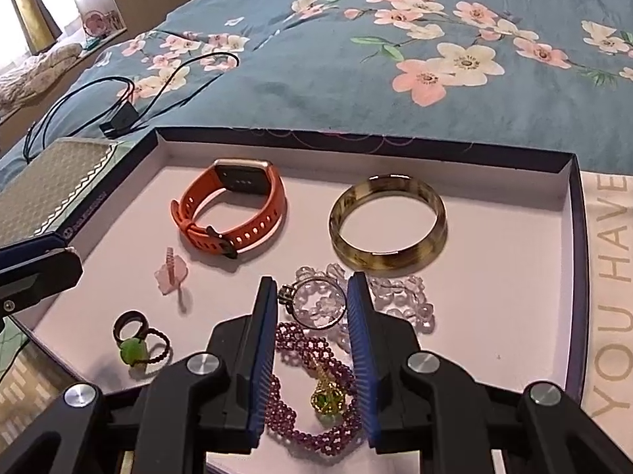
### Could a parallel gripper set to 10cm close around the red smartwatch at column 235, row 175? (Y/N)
Y

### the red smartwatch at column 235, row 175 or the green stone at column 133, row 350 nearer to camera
the green stone

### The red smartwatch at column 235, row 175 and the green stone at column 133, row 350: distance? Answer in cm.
12.3cm

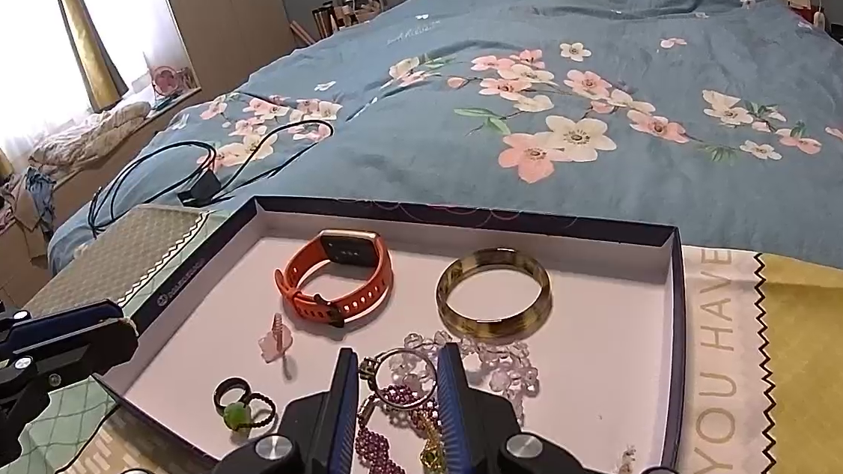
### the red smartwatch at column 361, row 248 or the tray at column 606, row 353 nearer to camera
the tray

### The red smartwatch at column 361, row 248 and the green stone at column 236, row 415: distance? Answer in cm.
12.4cm

